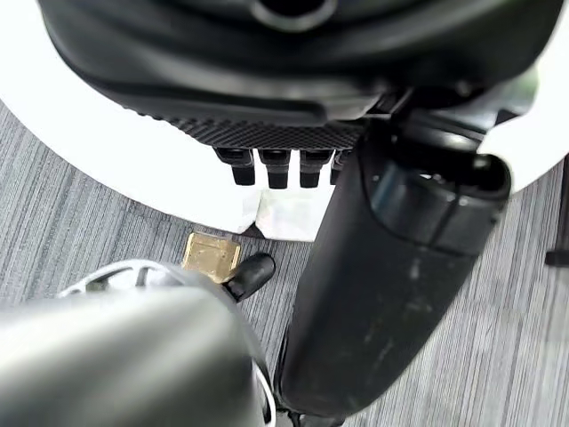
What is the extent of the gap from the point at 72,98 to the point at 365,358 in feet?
1.066

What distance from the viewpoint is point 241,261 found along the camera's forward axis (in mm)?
643

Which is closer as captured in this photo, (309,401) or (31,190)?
(309,401)

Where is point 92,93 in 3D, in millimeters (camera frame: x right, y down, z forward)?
(-193, -121, 252)

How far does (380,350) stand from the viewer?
2.85 inches

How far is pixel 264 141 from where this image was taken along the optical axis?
0.085 m

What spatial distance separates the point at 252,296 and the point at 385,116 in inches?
24.56

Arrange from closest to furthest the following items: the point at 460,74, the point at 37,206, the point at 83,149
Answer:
the point at 460,74 → the point at 83,149 → the point at 37,206

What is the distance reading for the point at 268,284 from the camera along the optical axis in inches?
25.27

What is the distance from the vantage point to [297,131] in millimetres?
75

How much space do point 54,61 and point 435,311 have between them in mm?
366

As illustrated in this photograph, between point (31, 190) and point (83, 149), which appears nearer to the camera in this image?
point (83, 149)

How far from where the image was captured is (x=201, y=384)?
8.5cm

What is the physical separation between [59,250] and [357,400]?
0.796m

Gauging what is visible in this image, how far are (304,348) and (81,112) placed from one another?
0.296 meters

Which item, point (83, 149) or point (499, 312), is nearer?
point (83, 149)

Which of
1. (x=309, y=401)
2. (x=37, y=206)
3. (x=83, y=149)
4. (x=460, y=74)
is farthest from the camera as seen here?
(x=37, y=206)

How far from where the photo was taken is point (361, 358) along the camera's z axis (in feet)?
0.252

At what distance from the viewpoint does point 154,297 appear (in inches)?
5.63

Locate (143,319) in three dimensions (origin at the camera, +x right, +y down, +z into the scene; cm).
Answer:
(-5.2, 3.2, 9.0)

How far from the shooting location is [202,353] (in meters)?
0.095

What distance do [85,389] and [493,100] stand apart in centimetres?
12.6

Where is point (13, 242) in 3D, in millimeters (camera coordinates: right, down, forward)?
(-672, 44, 628)
